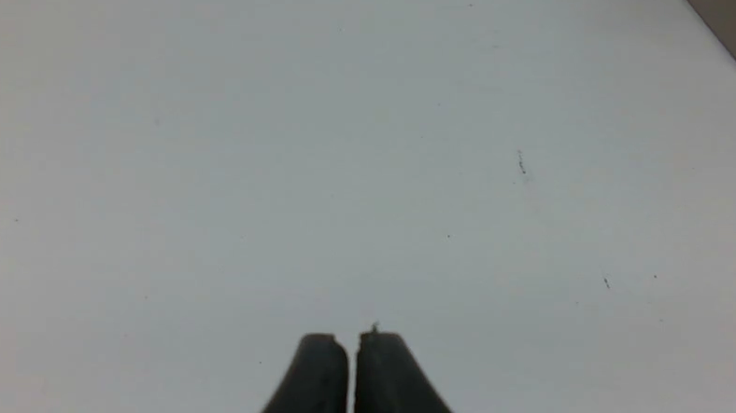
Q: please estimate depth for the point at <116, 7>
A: 18.8 inches
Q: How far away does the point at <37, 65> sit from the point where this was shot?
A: 17.0 inches
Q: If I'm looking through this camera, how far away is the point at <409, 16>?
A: 18.3 inches
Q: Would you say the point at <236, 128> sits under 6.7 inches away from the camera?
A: No
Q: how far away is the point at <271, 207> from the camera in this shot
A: 13.7 inches
